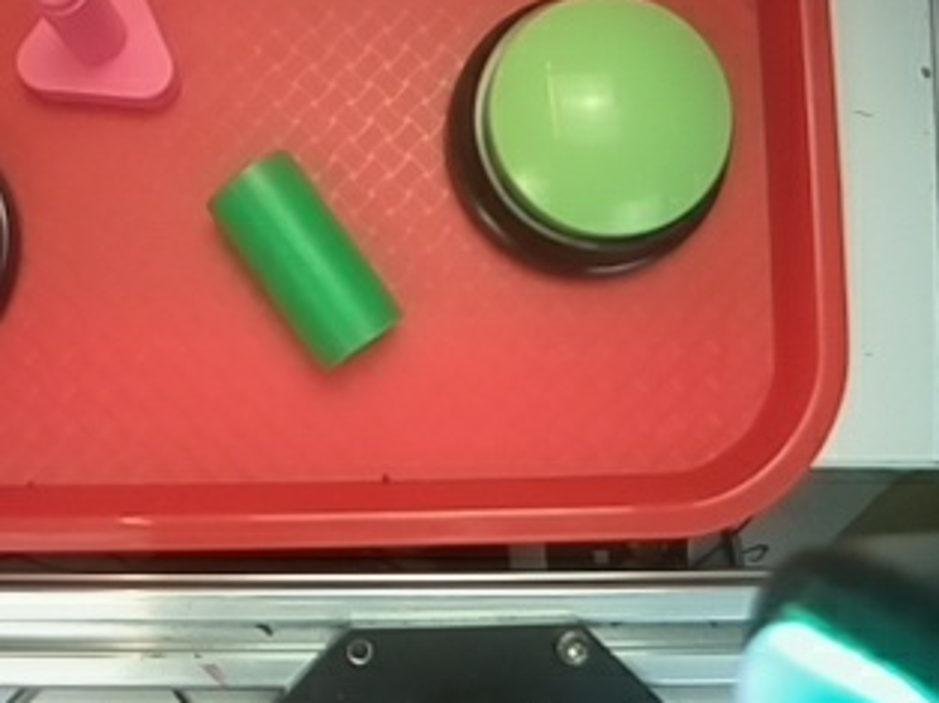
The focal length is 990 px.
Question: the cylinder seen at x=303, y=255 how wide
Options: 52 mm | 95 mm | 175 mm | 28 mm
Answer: 28 mm

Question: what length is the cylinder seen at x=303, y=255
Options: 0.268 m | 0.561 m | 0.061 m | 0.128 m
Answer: 0.061 m

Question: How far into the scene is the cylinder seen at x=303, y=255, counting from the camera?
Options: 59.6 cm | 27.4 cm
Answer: 27.4 cm

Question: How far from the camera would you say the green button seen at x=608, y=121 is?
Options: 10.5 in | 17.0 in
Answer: 10.5 in

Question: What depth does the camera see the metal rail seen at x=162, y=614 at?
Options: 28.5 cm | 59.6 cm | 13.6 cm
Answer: 28.5 cm

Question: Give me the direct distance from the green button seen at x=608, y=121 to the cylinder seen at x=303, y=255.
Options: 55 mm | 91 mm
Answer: 91 mm

